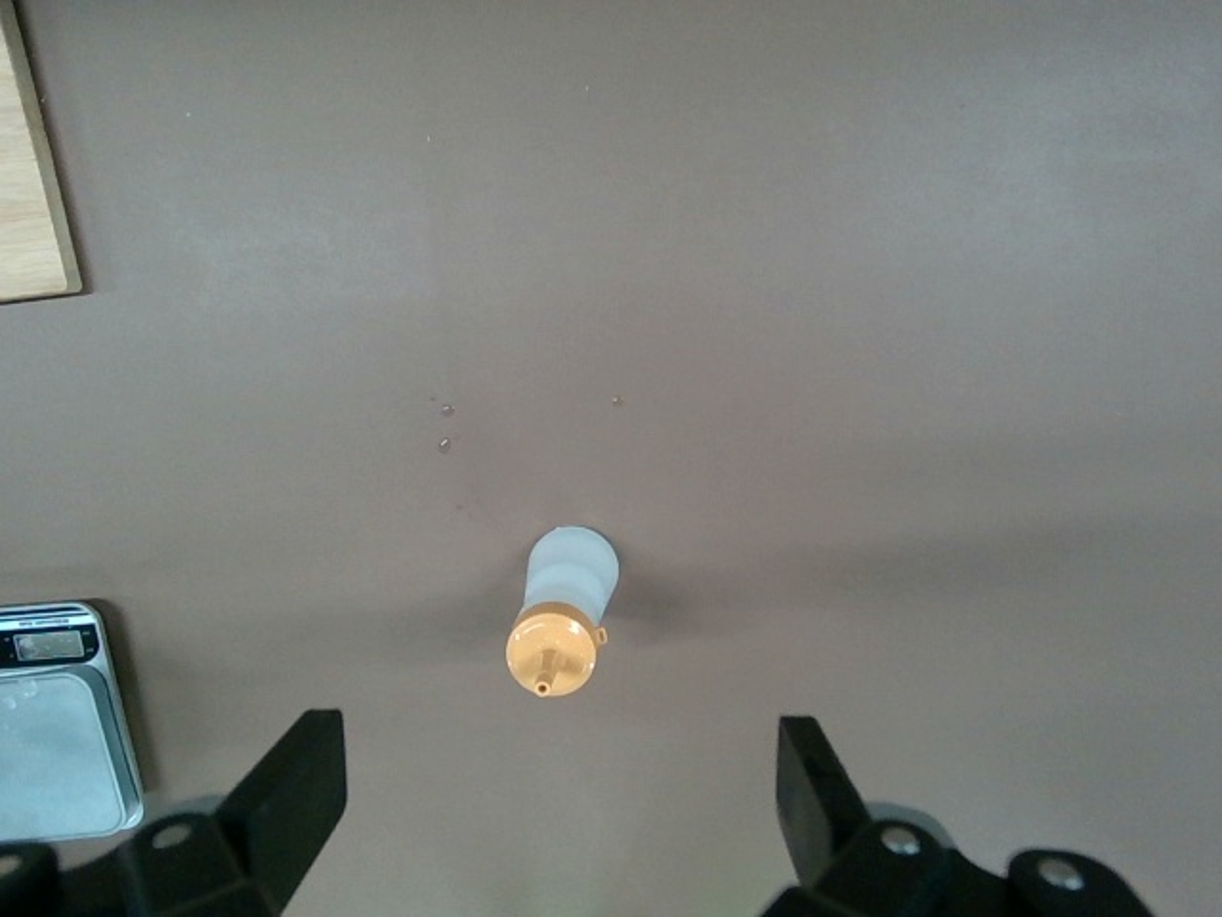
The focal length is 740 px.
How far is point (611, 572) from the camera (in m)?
0.556
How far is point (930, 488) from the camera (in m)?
0.565
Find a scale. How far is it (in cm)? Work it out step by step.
Pixel: (69, 778)
Edge pixels: (71, 602), (71, 837)
Span in pixels = 837 - 602 = 235 px
Physical span ~ 19.8 cm
Distance from the camera = focal length * physical span / span in pixels = 740 * 19.8 / 235 = 62.3 cm
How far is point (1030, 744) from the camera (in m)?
0.605
